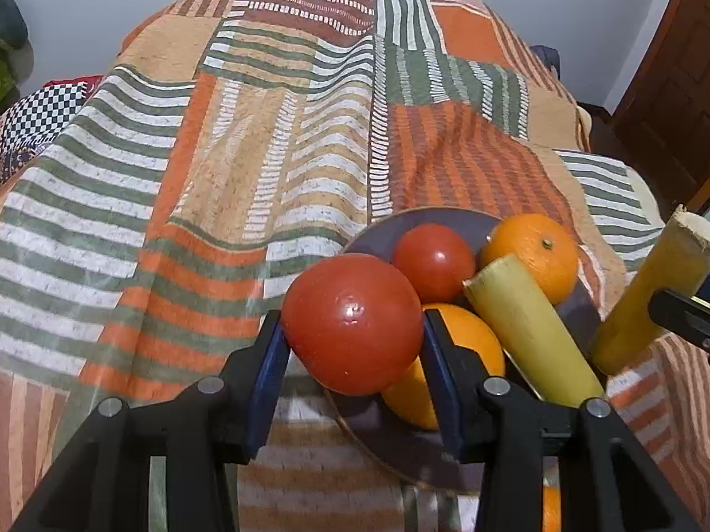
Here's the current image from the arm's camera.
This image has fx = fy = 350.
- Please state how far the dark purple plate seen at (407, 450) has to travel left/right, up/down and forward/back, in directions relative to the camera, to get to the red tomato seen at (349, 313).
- Left 3 cm, up 8 cm, back 5 cm.
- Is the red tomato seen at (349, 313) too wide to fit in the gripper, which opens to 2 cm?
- Yes.
